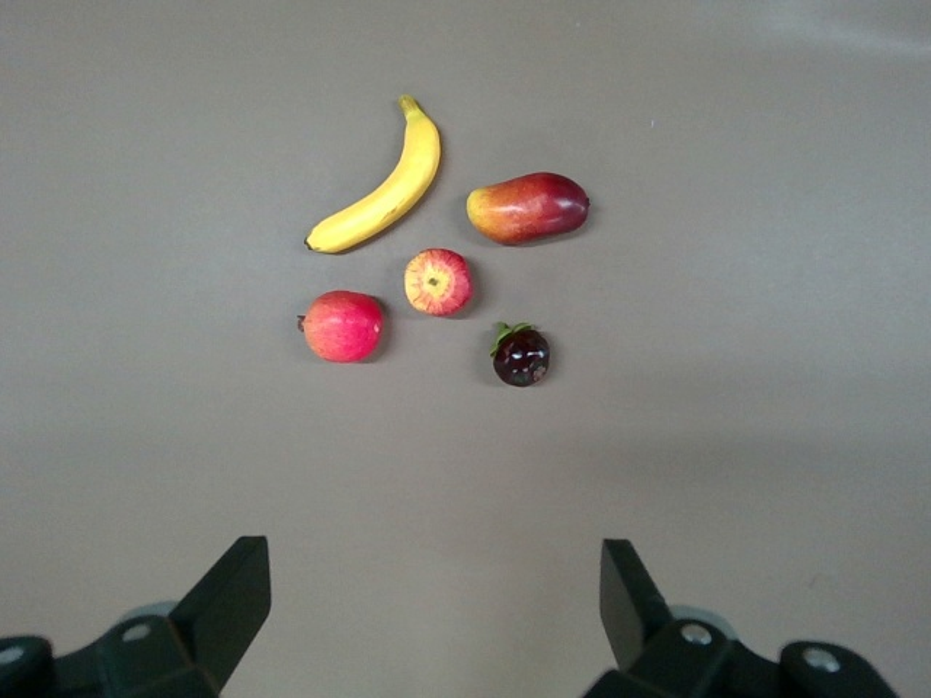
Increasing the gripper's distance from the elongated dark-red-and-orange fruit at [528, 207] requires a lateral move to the left.
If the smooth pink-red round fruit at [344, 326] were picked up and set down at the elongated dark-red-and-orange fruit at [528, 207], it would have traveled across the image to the right.
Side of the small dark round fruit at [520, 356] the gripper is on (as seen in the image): left
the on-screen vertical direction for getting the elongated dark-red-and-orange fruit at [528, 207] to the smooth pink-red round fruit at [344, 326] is down
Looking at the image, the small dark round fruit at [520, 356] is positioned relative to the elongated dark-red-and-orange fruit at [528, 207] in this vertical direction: down.
